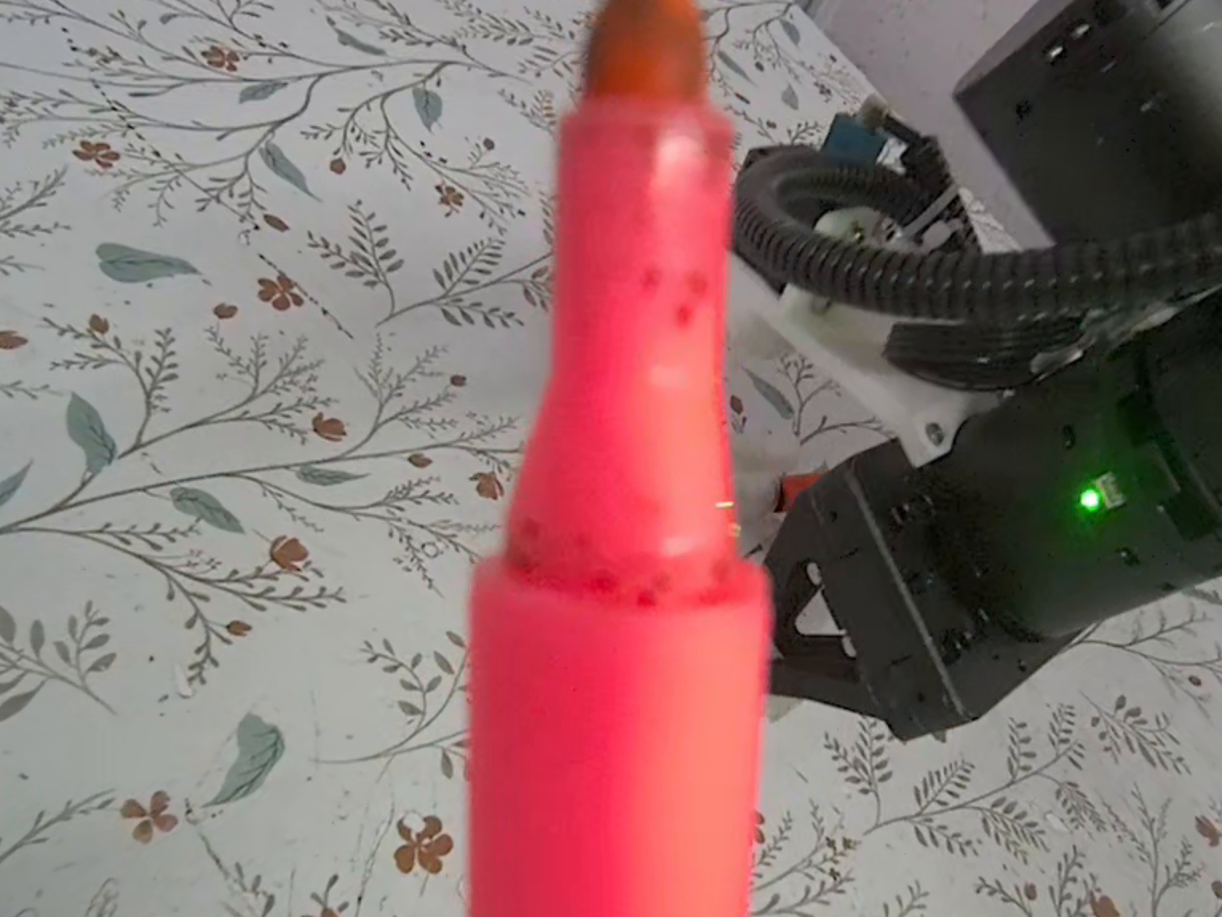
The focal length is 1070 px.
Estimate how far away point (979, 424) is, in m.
0.264
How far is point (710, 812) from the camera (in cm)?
5.3
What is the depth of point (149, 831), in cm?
26.2
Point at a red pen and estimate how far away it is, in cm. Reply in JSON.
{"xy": [614, 598], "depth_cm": 5.0}
